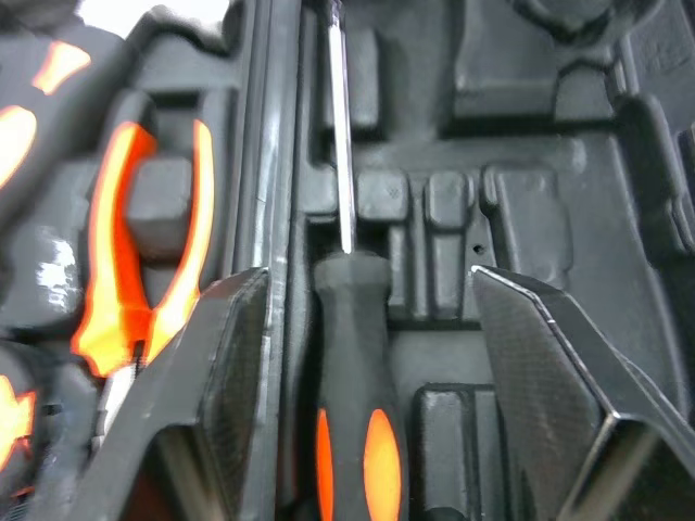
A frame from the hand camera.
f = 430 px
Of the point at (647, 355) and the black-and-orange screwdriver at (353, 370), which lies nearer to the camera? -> The black-and-orange screwdriver at (353, 370) is closer.
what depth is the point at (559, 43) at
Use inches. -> 5.8 in or so.
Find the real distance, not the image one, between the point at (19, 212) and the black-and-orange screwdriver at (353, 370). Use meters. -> 0.120 m
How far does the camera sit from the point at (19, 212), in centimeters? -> Around 13.6 cm.
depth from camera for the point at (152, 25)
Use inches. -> I'd say 6.4 in.
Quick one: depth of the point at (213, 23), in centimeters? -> Depth: 15.5 cm.
